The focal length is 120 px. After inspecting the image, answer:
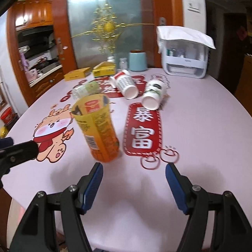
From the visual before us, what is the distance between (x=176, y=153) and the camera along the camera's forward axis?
0.236m

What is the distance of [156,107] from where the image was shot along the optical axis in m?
0.343

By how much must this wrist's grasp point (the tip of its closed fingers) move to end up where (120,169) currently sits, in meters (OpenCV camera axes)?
(-0.023, 0.041, 0.100)

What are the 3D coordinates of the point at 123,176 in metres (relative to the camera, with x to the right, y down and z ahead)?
(-0.006, 0.096, 0.213)

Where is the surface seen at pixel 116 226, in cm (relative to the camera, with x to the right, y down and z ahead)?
(-1.9, 16.3, 14.3)

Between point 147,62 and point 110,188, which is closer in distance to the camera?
point 110,188

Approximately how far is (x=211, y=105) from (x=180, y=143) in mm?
256

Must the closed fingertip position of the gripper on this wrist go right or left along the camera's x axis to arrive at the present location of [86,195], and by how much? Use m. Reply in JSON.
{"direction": "left", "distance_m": 0.039}

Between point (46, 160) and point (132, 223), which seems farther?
point (46, 160)

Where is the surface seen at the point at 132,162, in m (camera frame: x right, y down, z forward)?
(0.013, 0.074, 0.234)

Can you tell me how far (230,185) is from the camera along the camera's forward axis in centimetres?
15.1

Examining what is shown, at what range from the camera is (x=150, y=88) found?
13.63 inches

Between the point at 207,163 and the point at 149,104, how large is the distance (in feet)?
0.760

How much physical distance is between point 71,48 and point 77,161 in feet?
2.855

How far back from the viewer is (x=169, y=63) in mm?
544

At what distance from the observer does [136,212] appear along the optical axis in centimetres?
15.9

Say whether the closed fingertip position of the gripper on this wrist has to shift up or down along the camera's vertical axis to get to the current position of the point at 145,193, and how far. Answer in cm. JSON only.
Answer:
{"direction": "down", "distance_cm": 7.4}

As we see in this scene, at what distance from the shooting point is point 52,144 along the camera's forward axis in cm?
29.6

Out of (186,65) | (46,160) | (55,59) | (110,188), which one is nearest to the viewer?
(110,188)

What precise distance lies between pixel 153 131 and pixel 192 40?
0.517 meters

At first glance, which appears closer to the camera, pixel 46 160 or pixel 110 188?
pixel 110 188

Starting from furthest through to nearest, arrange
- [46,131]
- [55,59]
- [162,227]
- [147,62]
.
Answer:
1. [55,59]
2. [147,62]
3. [46,131]
4. [162,227]

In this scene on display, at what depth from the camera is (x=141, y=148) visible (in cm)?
25.8

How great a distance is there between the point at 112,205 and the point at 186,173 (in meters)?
0.152

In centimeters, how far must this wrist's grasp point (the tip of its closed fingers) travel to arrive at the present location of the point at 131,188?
9.5

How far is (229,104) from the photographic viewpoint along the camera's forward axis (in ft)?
1.197

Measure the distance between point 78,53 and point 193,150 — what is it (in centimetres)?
95.8
